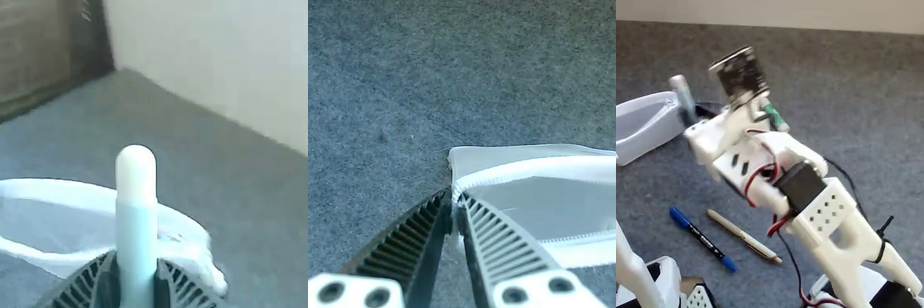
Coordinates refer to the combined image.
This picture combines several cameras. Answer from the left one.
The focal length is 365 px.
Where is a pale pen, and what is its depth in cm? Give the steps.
Location: (136, 228)
Endpoints: (118, 267), (156, 267)
Span in the image = 156 − 118 = 38 px
Actual span ≈ 1.3 cm
Depth = focal length × actual span / span in the image = 365 × 1.3 / 38 = 12.5 cm
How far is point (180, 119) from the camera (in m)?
0.579
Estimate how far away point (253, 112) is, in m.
0.532
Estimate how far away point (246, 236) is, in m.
0.412
